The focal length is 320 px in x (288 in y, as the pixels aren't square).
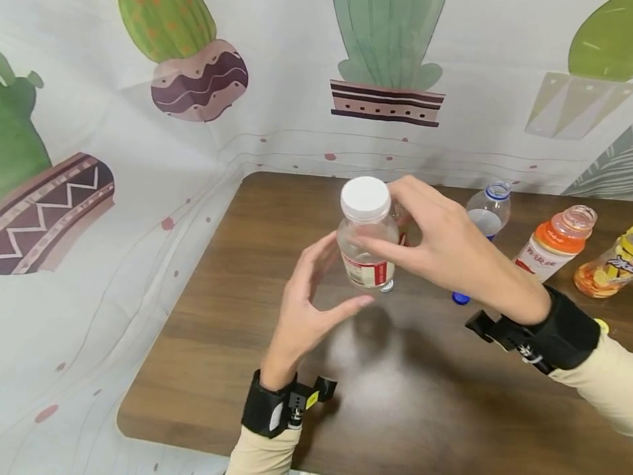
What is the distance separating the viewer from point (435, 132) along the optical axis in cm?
55.5

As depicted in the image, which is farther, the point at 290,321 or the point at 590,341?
the point at 290,321

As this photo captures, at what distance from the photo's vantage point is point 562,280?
21.33 inches

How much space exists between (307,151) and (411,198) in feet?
1.551

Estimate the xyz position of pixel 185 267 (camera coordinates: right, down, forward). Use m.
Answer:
(-0.245, 0.064, 0.649)

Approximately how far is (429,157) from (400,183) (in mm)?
402

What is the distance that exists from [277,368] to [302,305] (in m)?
0.080

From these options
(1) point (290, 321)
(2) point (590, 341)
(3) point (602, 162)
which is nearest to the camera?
(2) point (590, 341)

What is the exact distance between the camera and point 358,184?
256 millimetres

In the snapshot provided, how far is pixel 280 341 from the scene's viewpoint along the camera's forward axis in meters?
0.354

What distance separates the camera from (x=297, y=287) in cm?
35.3

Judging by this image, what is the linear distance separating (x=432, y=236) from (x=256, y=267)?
440mm

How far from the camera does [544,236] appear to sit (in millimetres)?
429

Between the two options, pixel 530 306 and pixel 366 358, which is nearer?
pixel 530 306

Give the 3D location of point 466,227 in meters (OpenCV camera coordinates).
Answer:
(0.120, -0.009, 0.241)

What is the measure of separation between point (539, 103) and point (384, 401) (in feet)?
1.842

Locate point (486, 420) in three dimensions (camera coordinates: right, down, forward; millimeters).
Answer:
(246, 296, 431)

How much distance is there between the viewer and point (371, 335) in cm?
52.0

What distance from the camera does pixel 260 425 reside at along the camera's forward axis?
347mm

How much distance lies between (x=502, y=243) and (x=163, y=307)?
697mm

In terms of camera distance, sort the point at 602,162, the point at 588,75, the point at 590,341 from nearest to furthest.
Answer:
the point at 590,341
the point at 588,75
the point at 602,162

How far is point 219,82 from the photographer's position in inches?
22.07

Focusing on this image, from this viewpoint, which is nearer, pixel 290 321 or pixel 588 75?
pixel 290 321
